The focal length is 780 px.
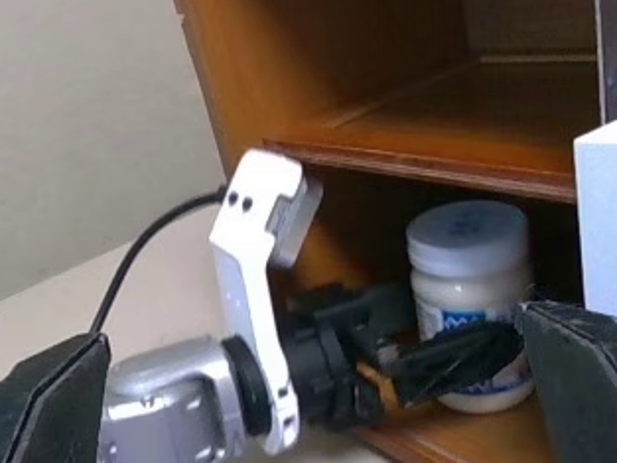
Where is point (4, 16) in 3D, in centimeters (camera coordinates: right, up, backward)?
(-34.7, 24.7, -86.2)

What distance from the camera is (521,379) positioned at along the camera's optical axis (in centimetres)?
38.2

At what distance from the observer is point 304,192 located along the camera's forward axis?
359 mm

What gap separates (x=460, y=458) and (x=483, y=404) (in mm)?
37

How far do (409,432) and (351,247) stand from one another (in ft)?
0.388

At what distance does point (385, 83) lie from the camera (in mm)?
452

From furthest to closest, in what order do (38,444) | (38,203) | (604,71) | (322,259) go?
(38,203) → (322,259) → (604,71) → (38,444)

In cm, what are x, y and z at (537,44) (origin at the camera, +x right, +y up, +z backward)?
(12.9, 10.7, -46.5)

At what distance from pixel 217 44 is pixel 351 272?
0.510ft

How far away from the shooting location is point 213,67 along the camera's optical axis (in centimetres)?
38.0

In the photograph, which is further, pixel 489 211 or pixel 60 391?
pixel 489 211

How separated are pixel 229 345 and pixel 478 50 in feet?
0.852

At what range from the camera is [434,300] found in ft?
1.234

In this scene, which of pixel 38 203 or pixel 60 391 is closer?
pixel 60 391

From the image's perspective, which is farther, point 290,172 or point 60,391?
point 290,172

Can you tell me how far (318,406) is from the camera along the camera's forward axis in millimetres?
345

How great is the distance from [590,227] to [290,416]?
0.158 metres

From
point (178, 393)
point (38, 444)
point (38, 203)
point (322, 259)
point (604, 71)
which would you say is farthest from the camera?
point (38, 203)

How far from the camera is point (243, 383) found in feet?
1.076

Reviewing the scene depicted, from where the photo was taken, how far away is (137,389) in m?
0.313

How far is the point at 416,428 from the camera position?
0.381m

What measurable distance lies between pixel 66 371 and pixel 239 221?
255 mm

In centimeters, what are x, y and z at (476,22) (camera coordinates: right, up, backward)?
(9.9, 12.5, -48.5)
